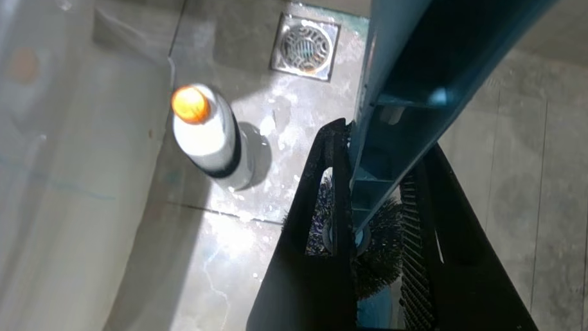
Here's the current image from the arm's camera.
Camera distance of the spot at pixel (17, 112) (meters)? 0.262
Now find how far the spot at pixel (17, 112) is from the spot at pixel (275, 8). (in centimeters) 51.1
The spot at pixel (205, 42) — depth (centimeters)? 68.5
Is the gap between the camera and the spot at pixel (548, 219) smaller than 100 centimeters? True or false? true
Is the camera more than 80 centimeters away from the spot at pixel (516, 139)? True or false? false
